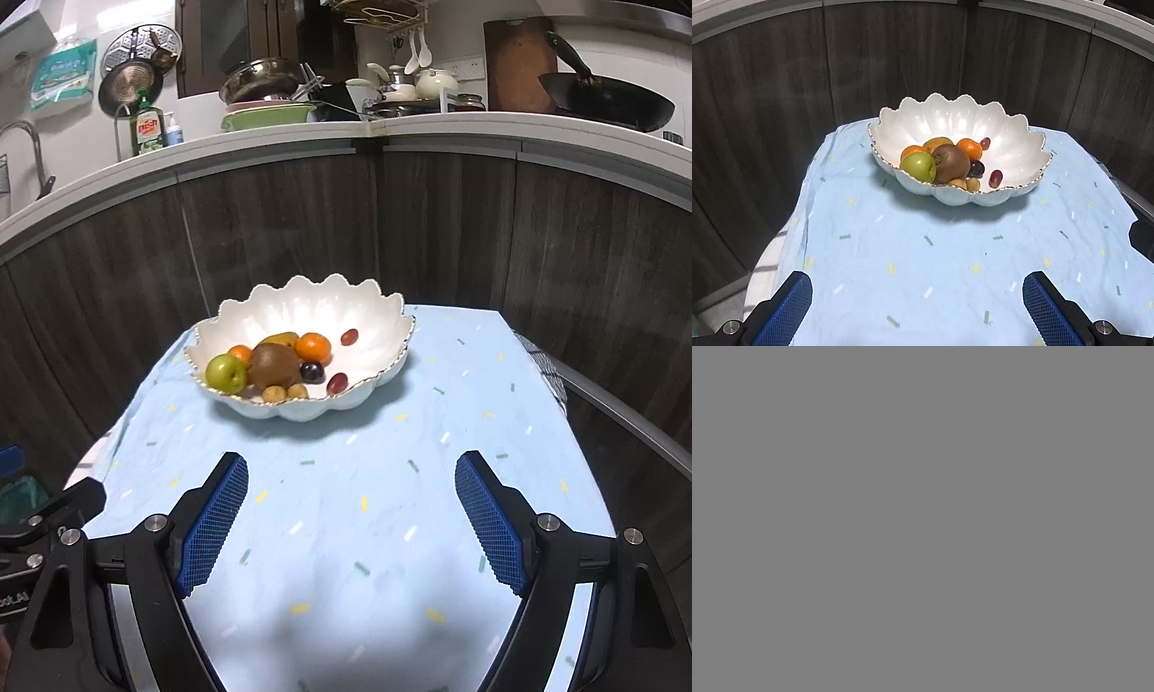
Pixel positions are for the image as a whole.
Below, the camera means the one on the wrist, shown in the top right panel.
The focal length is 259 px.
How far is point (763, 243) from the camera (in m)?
0.63
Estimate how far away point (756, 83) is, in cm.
40.7
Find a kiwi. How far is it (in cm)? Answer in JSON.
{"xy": [952, 163], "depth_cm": 34.0}
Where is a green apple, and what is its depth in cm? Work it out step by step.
Location: (918, 165)
Opposite edges: (905, 157), (935, 174)
Size in the image = sqrt((935 - 905)^2 + (174 - 157)^2) = 34 px
Real size: about 4.4 cm
Depth = focal length * real size / size in the image = 259 * 4.4 / 34 = 33.5 cm
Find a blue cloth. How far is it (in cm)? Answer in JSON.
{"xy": [941, 271], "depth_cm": 27.9}
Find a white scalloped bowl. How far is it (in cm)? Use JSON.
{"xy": [1004, 133], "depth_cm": 44.8}
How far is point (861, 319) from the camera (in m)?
0.23
